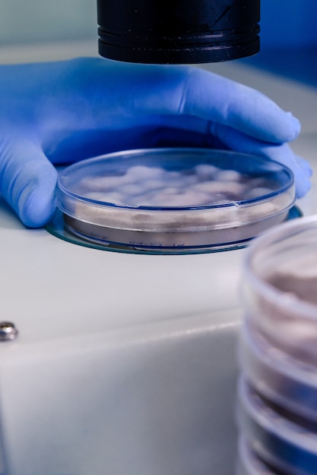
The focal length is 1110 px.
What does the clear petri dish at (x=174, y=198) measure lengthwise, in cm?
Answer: In the real world, the longest dimension of the clear petri dish at (x=174, y=198) is about 9.2 cm.
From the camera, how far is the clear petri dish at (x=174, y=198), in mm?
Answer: Along the camera's viewing axis, the clear petri dish at (x=174, y=198) is 434 mm out.
